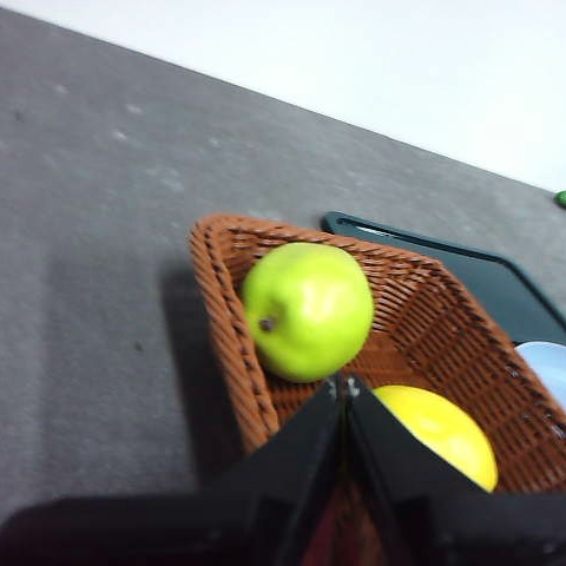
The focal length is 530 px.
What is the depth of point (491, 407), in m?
0.323
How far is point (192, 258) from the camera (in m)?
0.268
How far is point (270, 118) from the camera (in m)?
0.693
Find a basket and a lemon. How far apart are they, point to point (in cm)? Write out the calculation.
Basket: at (223, 308), depth ≈ 23.7 cm
Lemon: at (441, 433), depth ≈ 23.4 cm
Difference in the image plane ≈ 11.0 cm
Depth difference = 23.7 − 23.4 = 0.3 cm
Distance = √(difference in the image plane² + depth difference²) = √(11.0² + 0.3²) = 11.0 cm
